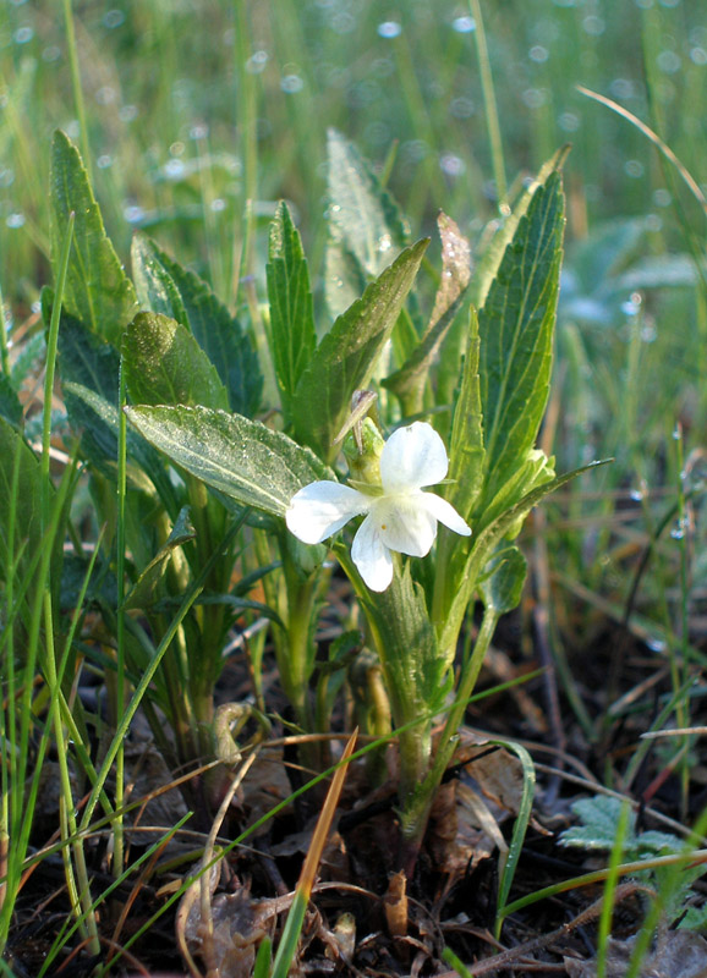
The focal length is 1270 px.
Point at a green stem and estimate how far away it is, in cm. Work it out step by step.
Pixel: (66, 798)
Opposite edges: (44, 593), (91, 952)
Size in pixels = √((91 − 44)² + (952 − 593)²) = 362 px
True size ≈ 4.0 cm
Distance = focal length × true size ÷ size in pixels = 1270 × 4.0 ÷ 362 = 14.0 cm
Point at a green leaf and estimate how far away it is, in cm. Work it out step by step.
Pixel: (521, 334)
Opposite edges: (489, 498), (553, 172)
Size in pixels = √((553 − 489)² + (498 − 172)²) = 332 px
True size ≈ 4.0 cm
Distance = focal length × true size ÷ size in pixels = 1270 × 4.0 ÷ 332 = 15.3 cm
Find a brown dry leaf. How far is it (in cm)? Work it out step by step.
Pixel: (471, 809)
Opposite edges: (449, 874), (494, 748)
Size in pixels = √((494 − 449)² + (874 − 748)²) = 134 px
True size ≈ 1.7 cm
Distance = focal length × true size ÷ size in pixels = 1270 × 1.7 ÷ 134 = 16.1 cm
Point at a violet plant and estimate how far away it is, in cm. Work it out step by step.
Pixel: (291, 470)
Opposite edges: (334, 133), (407, 861)
Size in pixels = √((407 − 334)² + (861 − 133)²) = 732 px
True size ≈ 8.7 cm
Distance = focal length × true size ÷ size in pixels = 1270 × 8.7 ÷ 732 = 15.1 cm
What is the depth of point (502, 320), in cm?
15.4
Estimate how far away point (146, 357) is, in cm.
14.1
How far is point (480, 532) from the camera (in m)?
0.150
